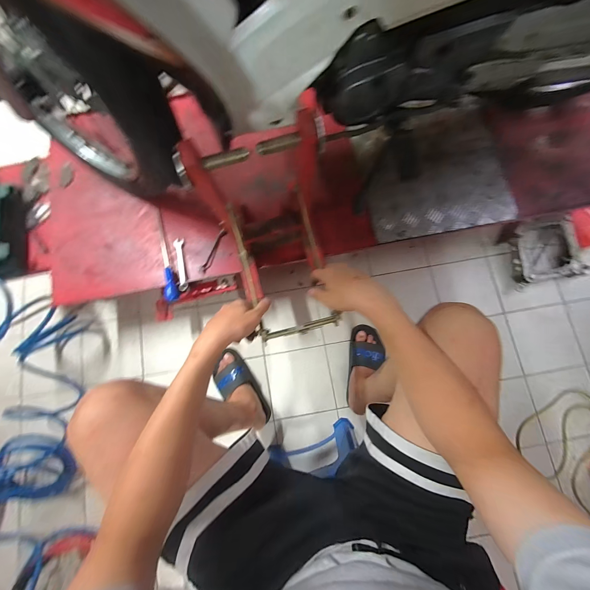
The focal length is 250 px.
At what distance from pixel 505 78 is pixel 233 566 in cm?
97.7

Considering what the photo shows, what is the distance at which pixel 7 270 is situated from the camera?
0.649 m

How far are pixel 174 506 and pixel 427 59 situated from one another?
2.455ft

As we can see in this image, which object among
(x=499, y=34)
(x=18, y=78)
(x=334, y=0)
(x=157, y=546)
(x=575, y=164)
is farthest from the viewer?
(x=575, y=164)

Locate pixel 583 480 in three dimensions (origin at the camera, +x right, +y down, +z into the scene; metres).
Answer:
(0.806, 0.519, 0.712)

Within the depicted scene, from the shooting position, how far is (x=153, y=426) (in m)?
0.314

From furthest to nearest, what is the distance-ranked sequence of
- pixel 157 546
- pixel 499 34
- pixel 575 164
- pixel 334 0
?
1. pixel 575 164
2. pixel 499 34
3. pixel 334 0
4. pixel 157 546

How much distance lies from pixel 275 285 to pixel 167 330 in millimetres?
389

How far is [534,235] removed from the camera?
846mm

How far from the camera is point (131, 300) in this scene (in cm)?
84.1

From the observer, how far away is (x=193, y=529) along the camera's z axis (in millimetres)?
344

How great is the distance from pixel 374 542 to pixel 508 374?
2.339ft

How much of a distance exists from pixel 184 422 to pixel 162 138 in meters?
0.465

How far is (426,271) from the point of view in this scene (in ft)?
2.844

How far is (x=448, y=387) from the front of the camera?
31.5 centimetres

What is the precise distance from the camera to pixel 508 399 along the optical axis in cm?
78.6

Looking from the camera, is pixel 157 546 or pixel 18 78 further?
pixel 18 78

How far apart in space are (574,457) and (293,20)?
122.2cm

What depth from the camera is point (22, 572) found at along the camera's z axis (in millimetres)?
654

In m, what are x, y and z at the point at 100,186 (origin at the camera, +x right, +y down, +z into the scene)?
(-0.557, -0.312, 0.730)

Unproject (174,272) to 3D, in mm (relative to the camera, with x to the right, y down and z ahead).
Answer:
(-326, -62, 688)

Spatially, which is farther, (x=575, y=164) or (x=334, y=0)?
(x=575, y=164)
